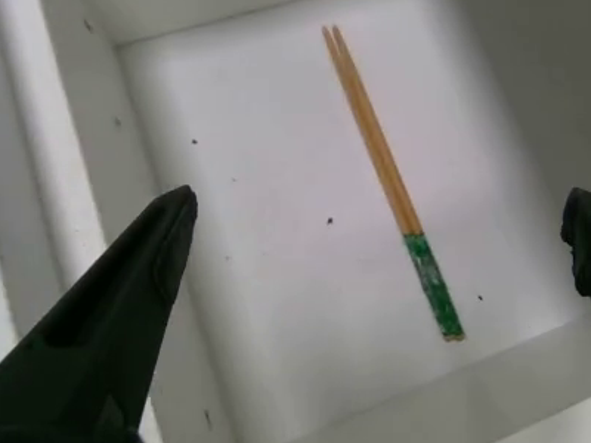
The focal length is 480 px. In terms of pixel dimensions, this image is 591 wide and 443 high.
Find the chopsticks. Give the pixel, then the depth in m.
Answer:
(393, 183), 0.330 m

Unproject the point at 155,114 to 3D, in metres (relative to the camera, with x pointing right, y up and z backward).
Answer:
(-0.096, 0.074, -0.341)

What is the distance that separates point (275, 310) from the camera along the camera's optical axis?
31.5 cm

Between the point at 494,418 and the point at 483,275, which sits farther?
the point at 483,275

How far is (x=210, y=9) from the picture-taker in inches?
13.22

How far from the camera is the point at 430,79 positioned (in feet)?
1.144

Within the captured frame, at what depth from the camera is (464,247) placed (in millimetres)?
321

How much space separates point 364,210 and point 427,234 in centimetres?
4.7

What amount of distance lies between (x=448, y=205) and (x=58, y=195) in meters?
0.242

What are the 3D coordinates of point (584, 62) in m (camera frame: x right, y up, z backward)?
(0.226, 0.125, -0.349)

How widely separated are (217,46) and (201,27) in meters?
0.019

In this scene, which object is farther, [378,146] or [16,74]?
[378,146]

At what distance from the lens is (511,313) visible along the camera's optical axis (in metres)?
0.310

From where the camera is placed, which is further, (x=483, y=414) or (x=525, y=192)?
(x=525, y=192)

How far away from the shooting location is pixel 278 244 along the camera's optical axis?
0.324 m

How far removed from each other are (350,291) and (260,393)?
3.36 inches

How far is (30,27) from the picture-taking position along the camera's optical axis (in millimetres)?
192

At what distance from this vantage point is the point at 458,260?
0.319 meters
